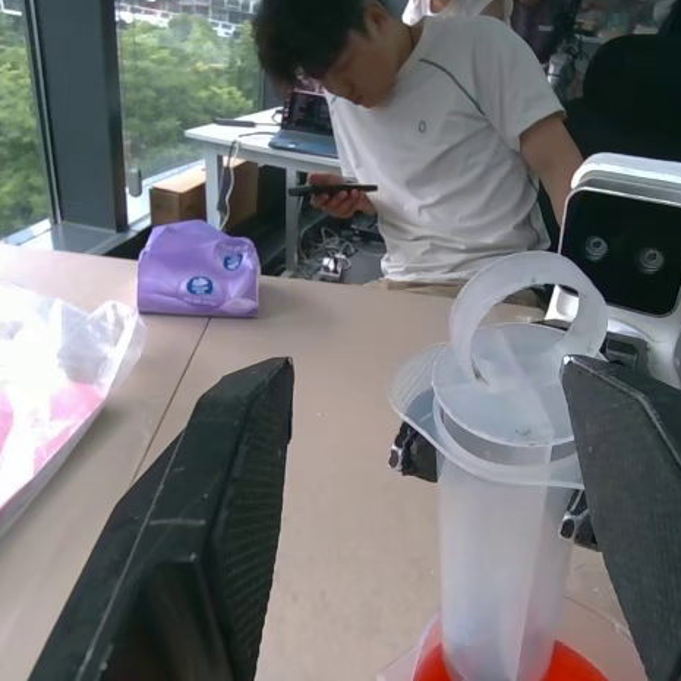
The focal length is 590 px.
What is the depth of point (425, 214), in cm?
102.6
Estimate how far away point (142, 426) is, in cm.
46.0
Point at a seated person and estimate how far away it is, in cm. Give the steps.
Pixel: (448, 136)
Endpoints: (337, 147), (543, 71)
Size in the image = √((543 - 337)² + (147 - 71)²) = 220 px
True size ≈ 37.1 cm
Distance = focal length · true size / size in the image = 590 · 37.1 / 220 = 99.5 cm
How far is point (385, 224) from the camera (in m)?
1.083
